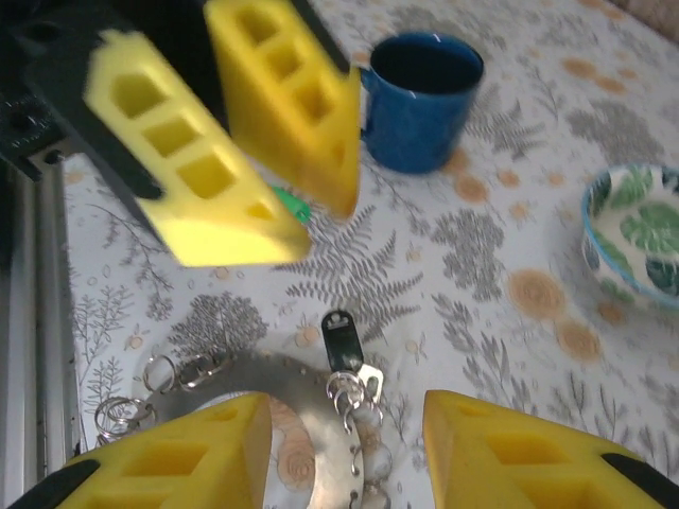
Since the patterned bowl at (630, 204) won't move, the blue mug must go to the right in the image to meet it.
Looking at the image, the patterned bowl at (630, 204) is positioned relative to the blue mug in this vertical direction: down.
